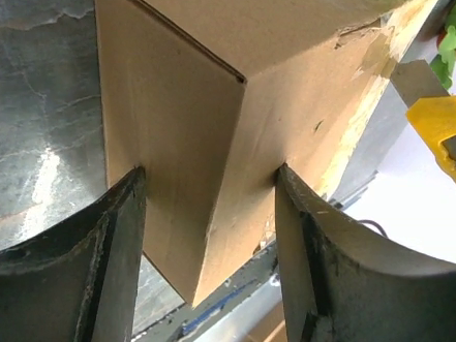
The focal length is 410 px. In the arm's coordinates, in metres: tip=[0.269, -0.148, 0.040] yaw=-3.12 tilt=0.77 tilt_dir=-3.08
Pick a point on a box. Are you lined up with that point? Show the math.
Box: pixel (248, 49)
Where the gripper would land if lowered straight down: (208, 174)
Gap right in the image ≈ -0.002 m
Gap up in the image ≈ 0.068 m
Image right, in the arm's axes = (cos(yaw), sin(yaw)) = (cos(-3.12), sin(-3.12)) = (-1.000, -0.022)
Image up, in the arm's axes = (-sin(yaw), cos(yaw)) = (0.022, -1.000)
Move = gap right × image right + gap up × image up = -0.002 × (-1.000, -0.022) + 0.068 × (0.022, -1.000) = (0.003, -0.068) m
Target = tip + move = (0.269, -0.148) + (0.003, -0.068) = (0.272, -0.216) m
Length of the move = √(0.003² + (-0.068)²) = 0.068 m
Lined up (within 0.02 m)? 0.068 ≥ 0.02, so no
